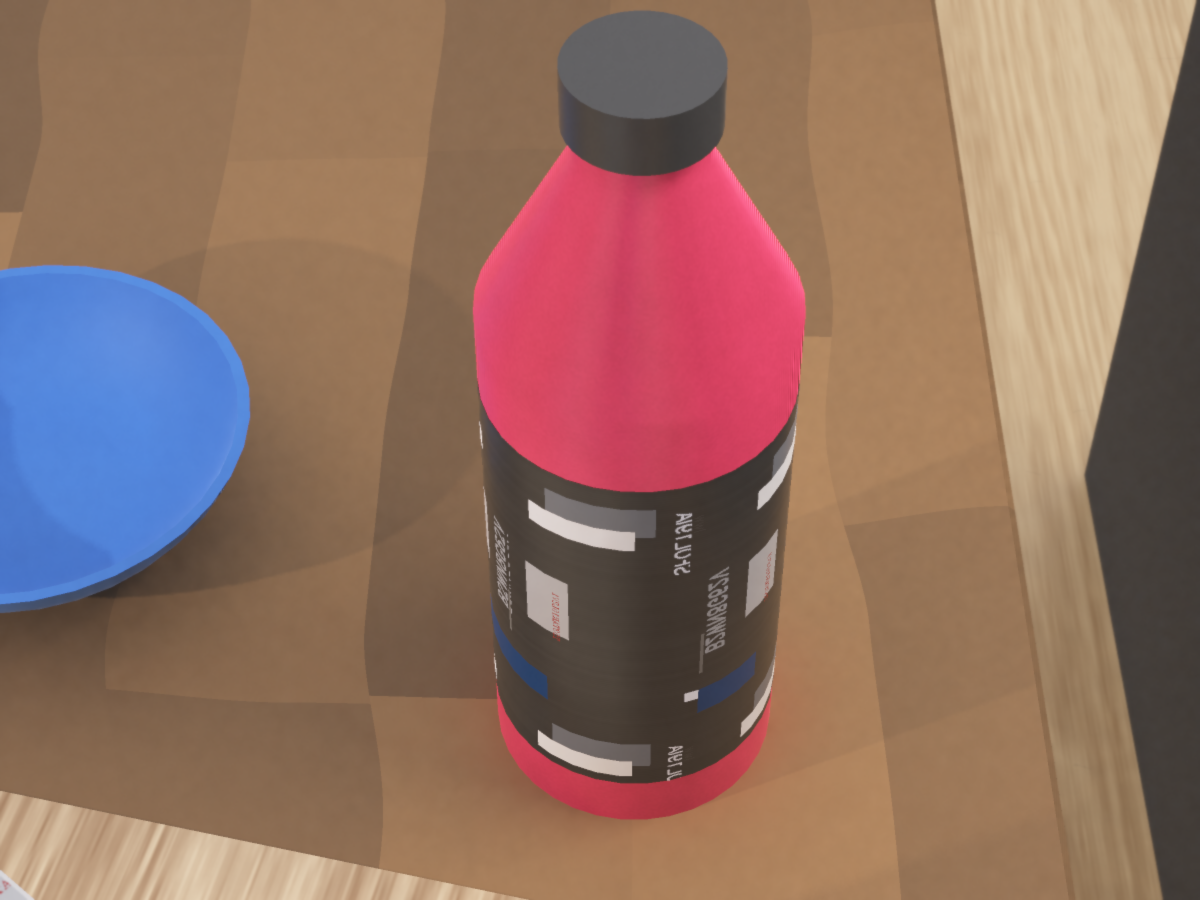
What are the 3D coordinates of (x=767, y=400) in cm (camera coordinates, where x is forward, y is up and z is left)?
(43.6, 0.9, -3.2)

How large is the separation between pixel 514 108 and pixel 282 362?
122mm

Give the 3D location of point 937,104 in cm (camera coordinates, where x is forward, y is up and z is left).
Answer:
(69.4, 10.5, -10.2)

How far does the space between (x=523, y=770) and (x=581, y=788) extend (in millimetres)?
19

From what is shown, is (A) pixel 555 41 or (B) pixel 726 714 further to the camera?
(A) pixel 555 41

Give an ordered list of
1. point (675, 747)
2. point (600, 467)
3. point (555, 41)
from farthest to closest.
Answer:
1. point (555, 41)
2. point (675, 747)
3. point (600, 467)

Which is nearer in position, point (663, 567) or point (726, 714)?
point (663, 567)

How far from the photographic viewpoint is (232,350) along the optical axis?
0.586 m

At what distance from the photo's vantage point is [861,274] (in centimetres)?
64.5

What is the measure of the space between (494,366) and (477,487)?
15.9 cm

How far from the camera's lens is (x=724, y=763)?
521 millimetres

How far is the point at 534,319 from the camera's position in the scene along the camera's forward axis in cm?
42.6

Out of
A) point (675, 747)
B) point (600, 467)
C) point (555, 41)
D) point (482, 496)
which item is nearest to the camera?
point (600, 467)

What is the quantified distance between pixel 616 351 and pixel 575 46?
5.6 cm

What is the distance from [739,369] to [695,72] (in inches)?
2.29

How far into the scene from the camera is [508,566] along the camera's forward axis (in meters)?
0.479

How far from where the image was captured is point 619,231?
41.2 centimetres

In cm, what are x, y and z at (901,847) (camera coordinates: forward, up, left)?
(52.1, -9.0, -6.8)

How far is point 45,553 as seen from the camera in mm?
573

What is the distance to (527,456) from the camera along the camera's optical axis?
17.50 inches

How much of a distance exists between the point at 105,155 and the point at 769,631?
0.285 meters

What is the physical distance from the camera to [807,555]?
0.577 meters

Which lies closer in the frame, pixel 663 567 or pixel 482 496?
pixel 663 567
